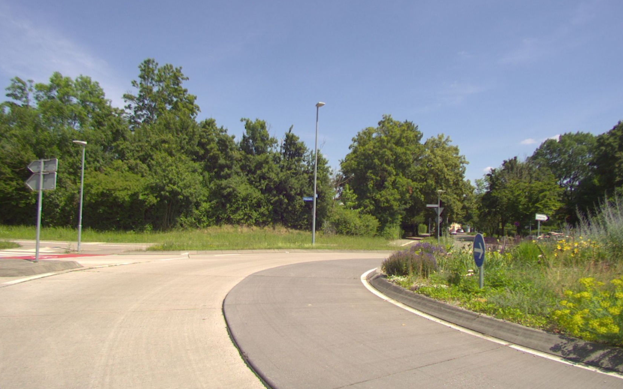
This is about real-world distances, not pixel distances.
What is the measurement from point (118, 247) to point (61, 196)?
1226 cm

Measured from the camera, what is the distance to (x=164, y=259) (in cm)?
1467

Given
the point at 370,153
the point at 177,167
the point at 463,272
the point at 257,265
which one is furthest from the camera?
the point at 370,153

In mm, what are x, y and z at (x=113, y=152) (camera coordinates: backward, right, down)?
(-30450, -16563, -3433)

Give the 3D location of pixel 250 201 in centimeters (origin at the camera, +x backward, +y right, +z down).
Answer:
(-3108, -511, 54)

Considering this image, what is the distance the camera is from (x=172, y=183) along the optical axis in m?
27.6

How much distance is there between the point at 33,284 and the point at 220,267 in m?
5.05

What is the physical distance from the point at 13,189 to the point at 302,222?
2246cm

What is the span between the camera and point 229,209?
30.6 m

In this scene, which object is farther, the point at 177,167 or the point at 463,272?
the point at 177,167

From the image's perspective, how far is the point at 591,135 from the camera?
61.4 meters

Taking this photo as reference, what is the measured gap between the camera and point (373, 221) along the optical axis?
38.3 metres

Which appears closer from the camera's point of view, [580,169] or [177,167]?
[177,167]

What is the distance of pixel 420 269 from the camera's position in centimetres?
777

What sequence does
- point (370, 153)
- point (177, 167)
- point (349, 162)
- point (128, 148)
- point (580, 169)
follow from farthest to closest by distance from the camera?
point (580, 169)
point (349, 162)
point (370, 153)
point (128, 148)
point (177, 167)

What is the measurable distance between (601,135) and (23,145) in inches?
2529

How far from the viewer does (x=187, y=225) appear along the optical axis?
28990 mm

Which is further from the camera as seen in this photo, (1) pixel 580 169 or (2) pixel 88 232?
(1) pixel 580 169

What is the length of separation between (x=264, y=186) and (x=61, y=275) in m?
22.5

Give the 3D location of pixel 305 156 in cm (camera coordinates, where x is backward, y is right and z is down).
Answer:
(-3518, -61, -347)

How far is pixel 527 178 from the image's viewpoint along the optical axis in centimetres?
5717

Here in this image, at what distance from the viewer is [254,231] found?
1211 inches

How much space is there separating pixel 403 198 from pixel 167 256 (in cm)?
3951
